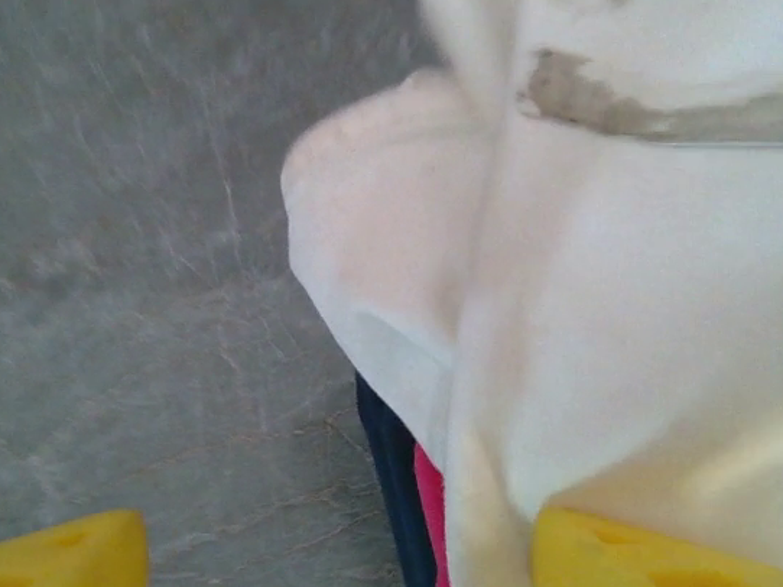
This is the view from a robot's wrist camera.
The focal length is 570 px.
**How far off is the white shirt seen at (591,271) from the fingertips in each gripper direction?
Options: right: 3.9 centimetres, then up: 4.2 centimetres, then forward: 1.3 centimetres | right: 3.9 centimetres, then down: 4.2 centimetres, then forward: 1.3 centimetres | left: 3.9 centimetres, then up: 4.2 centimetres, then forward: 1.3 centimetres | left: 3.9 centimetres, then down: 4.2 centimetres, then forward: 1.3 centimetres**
right: 3.9 centimetres, then up: 4.2 centimetres, then forward: 1.3 centimetres

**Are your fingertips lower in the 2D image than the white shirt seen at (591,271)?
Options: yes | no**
yes

